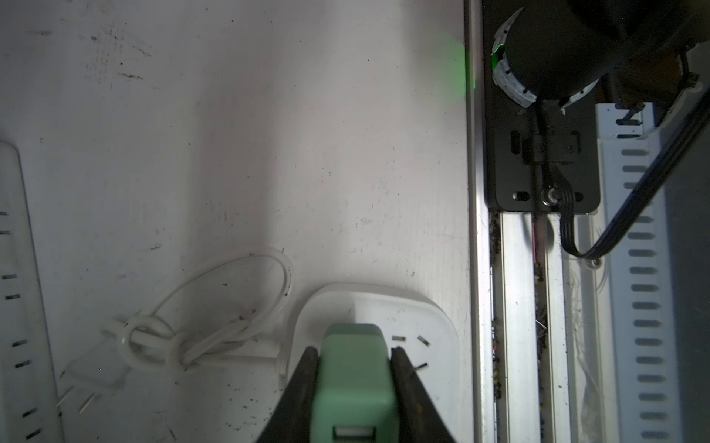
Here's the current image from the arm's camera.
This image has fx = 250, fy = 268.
Operator: Depth estimate for the spot at pixel (611, 62), please. Report lengths in cm. No need to be exact. Spell it out.
Robot: Thirteen centimetres
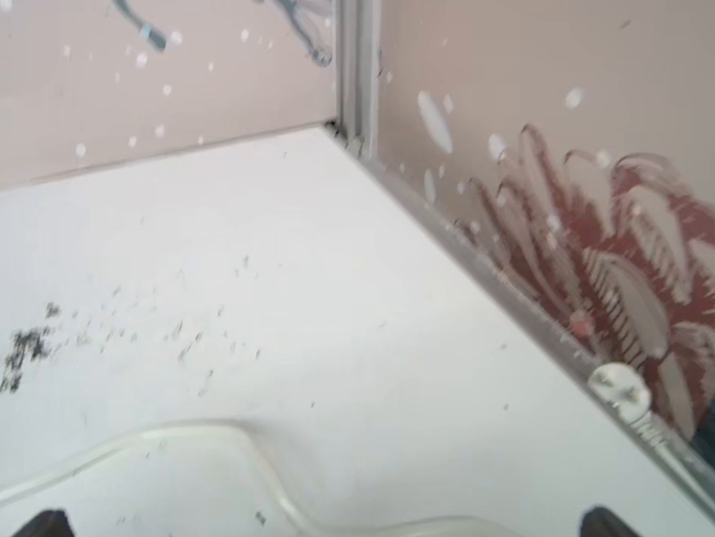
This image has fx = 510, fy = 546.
Operator: Depth estimate for the spot at pixel (426, 80), please. Report lengths in cm. No need to be exact. Spell it out.
Robot: Forty-five centimetres
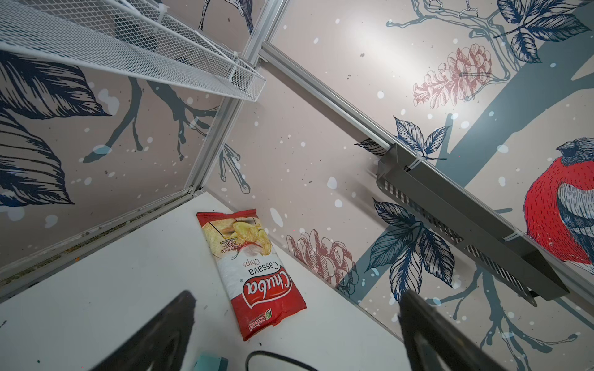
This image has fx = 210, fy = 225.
Operator: Depth estimate for the spot at pixel (354, 300), please. Report lengths in cm. No need to be exact. Spell it out.
Robot: Sixty-eight centimetres
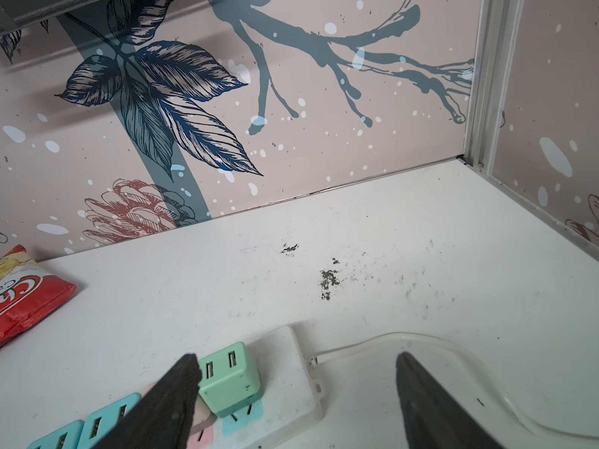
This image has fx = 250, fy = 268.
Operator: Depth estimate for the spot at pixel (70, 167), please. Report lengths in cm. No need to be exact. Spell it out.
Robot: Fifty-one centimetres
